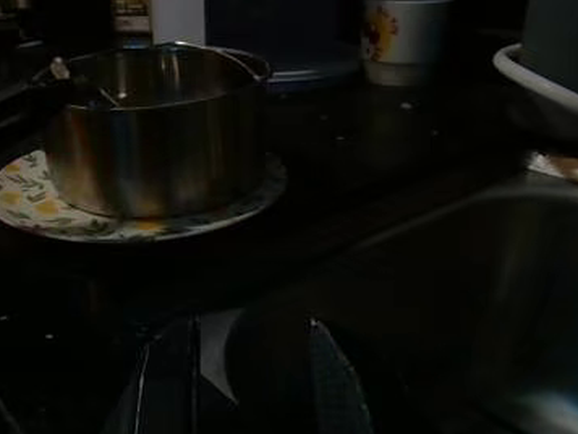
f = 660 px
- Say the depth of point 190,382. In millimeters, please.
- 89 mm.
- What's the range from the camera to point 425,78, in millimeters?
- 695 mm.
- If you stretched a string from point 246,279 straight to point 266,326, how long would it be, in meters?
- 0.031 m.
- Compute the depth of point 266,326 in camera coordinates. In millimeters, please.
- 384 mm.
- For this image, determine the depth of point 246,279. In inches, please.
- 14.9 in.
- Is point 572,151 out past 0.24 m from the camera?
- Yes.
